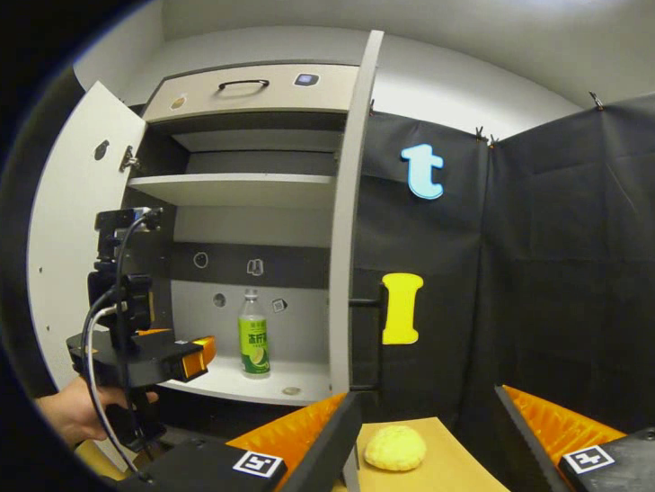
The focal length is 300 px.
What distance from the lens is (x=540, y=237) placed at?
791 mm

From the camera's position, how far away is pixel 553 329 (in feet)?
2.200

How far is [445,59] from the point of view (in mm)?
2244

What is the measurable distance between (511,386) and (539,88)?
377.3 cm

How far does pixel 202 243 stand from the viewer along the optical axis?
78.9 cm

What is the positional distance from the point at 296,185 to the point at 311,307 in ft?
1.322

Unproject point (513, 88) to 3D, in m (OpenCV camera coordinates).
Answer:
(1.875, -2.112, 2.297)

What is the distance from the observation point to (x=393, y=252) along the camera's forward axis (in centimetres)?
106.7

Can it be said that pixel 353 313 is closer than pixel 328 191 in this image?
No

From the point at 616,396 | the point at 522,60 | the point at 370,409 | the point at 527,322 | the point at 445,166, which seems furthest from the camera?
the point at 522,60

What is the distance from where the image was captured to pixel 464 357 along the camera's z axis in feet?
3.417

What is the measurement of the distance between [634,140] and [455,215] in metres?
0.794

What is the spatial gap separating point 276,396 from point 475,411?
38.69 inches

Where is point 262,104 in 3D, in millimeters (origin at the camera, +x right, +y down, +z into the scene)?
(-151, -311, 506)

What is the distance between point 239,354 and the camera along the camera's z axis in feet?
2.487

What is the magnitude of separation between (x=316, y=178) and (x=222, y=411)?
0.808m

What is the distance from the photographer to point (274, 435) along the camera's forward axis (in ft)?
0.311

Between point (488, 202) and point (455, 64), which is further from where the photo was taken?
point (455, 64)

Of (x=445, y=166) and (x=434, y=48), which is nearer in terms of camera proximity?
(x=445, y=166)

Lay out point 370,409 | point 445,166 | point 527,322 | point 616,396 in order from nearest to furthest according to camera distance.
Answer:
point 616,396, point 527,322, point 370,409, point 445,166

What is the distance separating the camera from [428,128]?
3.916 feet

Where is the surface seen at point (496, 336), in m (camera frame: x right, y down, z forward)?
(0.637, 0.407, 0.922)

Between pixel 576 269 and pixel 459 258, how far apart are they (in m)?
0.503
